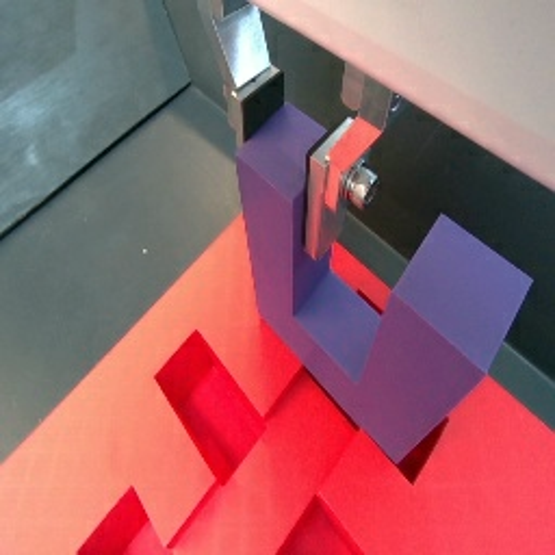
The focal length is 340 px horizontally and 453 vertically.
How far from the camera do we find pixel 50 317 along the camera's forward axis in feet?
0.974

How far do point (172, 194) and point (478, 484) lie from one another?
0.305 m

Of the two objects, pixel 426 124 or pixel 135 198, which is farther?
pixel 135 198

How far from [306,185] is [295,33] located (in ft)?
0.668

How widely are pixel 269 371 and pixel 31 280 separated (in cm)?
25.9

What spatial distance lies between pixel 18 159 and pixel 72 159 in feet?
0.161

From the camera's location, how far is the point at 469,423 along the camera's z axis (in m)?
0.174

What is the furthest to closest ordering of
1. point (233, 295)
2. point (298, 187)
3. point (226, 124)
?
point (226, 124) > point (233, 295) > point (298, 187)

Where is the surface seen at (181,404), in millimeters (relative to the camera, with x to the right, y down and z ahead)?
(-64, 68, 239)

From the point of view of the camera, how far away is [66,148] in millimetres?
364

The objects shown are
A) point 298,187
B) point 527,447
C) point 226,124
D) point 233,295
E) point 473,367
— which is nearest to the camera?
point 473,367

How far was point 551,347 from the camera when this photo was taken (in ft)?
0.732

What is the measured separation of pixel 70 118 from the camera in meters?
0.366

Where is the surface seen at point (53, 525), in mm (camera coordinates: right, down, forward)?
(-114, 98, 175)

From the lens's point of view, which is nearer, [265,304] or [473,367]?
[473,367]

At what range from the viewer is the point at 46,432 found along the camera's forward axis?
0.646ft

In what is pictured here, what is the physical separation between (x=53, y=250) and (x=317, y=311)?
28.5 cm

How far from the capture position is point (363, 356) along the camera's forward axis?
0.166 metres

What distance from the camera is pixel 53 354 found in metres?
0.281

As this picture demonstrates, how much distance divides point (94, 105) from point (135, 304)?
199 millimetres

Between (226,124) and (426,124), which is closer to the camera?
(426,124)

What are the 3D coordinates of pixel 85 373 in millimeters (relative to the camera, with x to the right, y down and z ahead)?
(-150, 59, 270)

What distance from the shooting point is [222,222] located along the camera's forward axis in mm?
321
